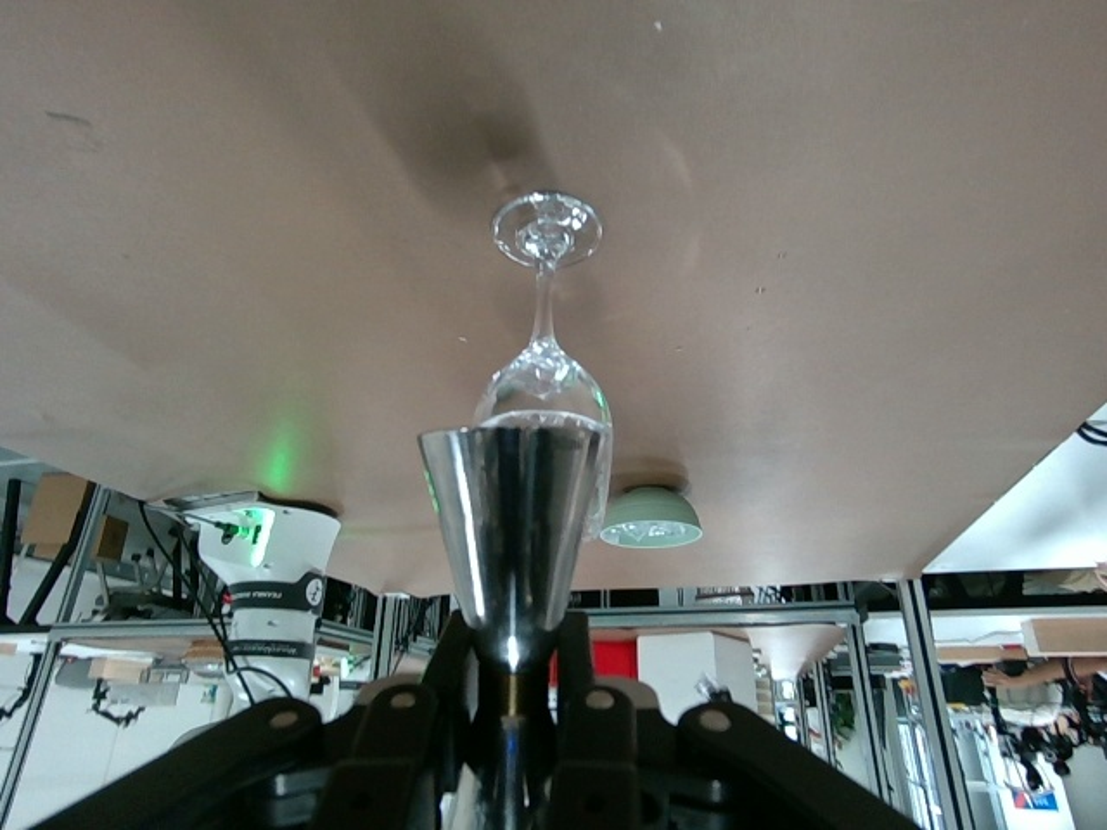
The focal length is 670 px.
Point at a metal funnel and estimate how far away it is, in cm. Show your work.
Position in the image: (512, 488)
Edge pixels: (510, 427), (510, 671)
Apparent span = 671 - 427 = 244 px
Real span ~ 4.9 cm
Distance from the camera = focal length * real span / apparent span = 670 * 4.9 / 244 = 13.5 cm
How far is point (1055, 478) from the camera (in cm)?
86.2
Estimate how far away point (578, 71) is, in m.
0.323
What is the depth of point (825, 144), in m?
0.361
